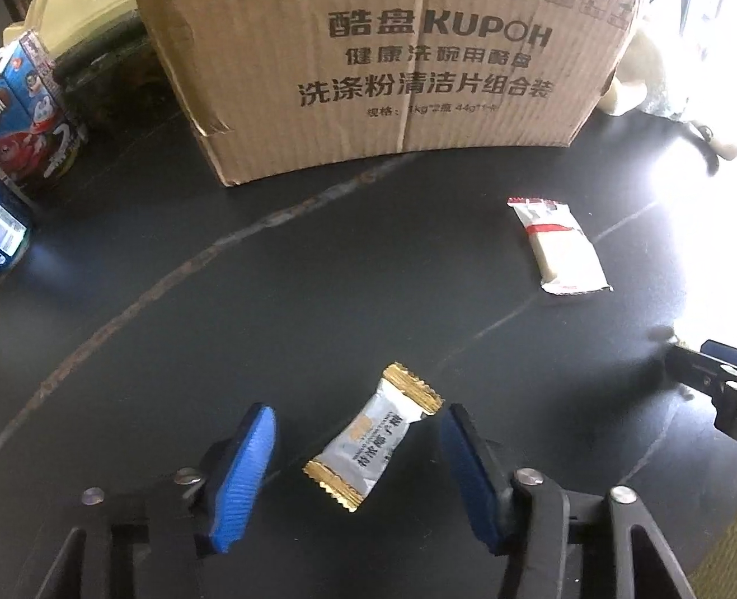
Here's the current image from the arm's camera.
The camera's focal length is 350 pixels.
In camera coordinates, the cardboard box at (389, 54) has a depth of 0.12 m.
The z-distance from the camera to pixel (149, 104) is 0.21 m.
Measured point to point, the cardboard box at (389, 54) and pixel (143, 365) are 0.18 m apart.
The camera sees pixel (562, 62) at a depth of 0.13 m.
